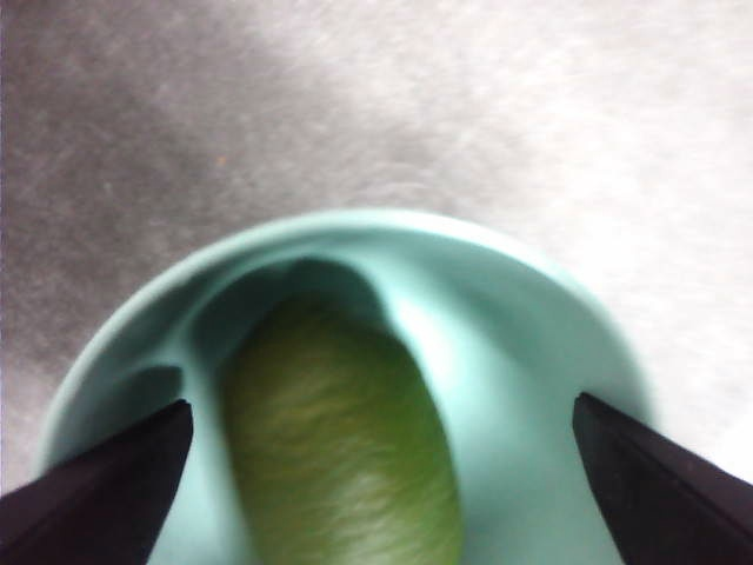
The side of the image the avocado must move toward to reach the bowl @ 518,354 is the right.
In this shot, the vertical image direction of the bowl @ 518,354 with respect to the avocado is up.
